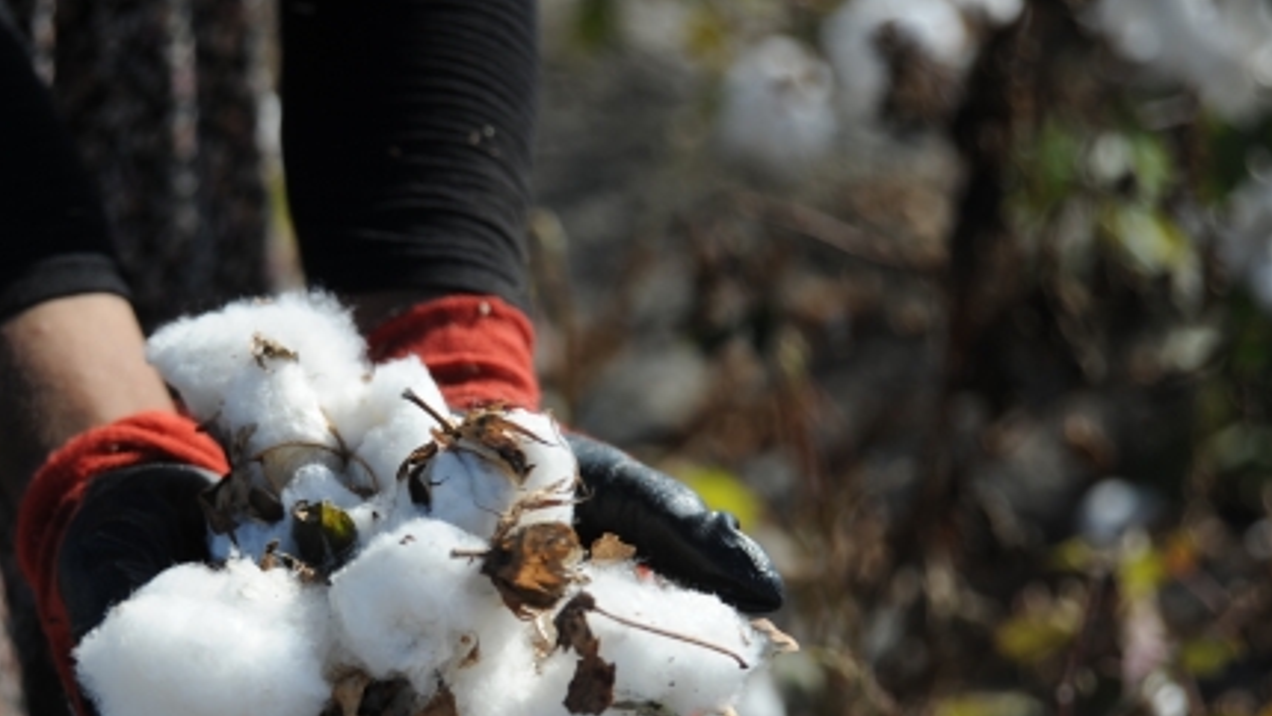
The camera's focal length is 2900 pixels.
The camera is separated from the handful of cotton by 81.2 cm.
